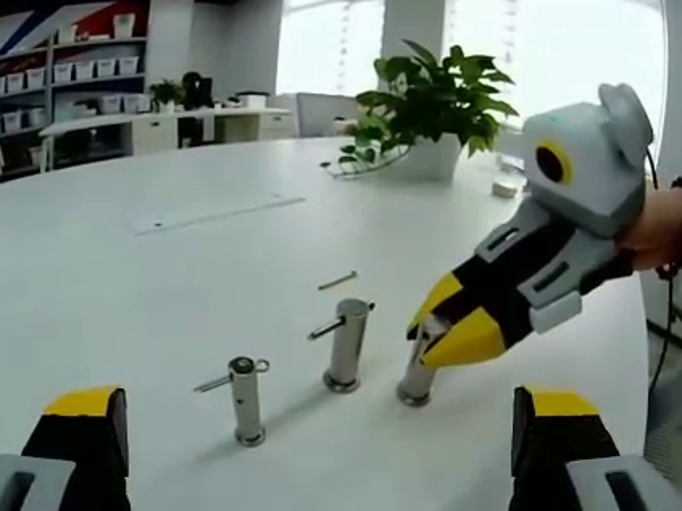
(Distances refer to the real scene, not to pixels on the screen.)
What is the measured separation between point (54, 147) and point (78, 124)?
2.244 feet

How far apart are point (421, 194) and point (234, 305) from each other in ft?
1.73

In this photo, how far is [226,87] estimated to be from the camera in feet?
16.50

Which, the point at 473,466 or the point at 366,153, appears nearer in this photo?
the point at 473,466

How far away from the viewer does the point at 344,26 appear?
3.11 meters

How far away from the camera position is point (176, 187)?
0.59 meters

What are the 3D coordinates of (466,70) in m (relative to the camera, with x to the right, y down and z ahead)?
(0.318, -0.448, 0.710)

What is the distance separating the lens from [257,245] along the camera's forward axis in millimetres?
407

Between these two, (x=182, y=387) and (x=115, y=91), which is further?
(x=115, y=91)

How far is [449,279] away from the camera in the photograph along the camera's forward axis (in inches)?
8.34

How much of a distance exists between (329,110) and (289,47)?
2.90 meters

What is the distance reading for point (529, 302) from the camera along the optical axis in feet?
0.55

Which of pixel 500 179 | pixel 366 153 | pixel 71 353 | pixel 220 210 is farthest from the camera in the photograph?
pixel 500 179

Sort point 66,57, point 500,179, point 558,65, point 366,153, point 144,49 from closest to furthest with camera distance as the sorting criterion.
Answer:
point 366,153 → point 500,179 → point 558,65 → point 66,57 → point 144,49

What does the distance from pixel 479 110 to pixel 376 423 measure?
2.484ft

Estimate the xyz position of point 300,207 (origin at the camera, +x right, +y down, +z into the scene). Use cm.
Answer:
(-6.5, -7.8, 54.7)

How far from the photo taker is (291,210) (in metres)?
0.53

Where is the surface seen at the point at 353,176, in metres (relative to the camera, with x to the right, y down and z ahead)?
(0.031, -0.183, 0.781)

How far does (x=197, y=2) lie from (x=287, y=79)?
8.092 ft

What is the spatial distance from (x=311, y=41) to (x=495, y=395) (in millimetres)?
4270

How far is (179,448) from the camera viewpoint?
159 millimetres

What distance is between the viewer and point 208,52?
15.067 ft
